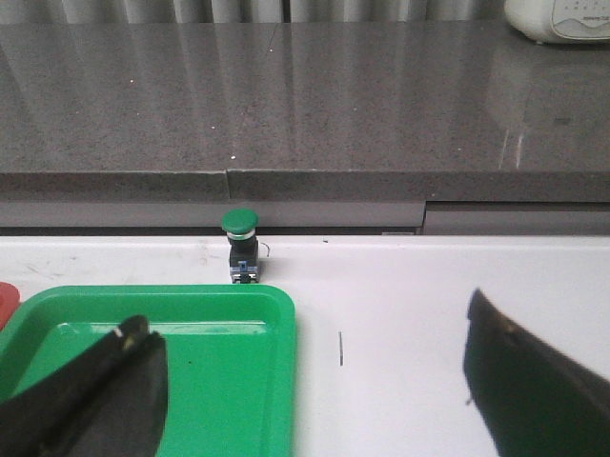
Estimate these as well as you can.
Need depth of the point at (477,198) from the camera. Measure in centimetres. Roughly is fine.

Roughly 52 centimetres from the viewpoint.

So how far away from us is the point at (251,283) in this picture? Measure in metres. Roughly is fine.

Estimated at 0.50 metres.

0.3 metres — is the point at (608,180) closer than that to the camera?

no

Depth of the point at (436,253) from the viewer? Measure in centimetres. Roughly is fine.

It's 53 centimetres away.

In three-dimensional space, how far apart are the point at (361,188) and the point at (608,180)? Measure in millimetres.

About 258 millimetres.

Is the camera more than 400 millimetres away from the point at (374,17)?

yes

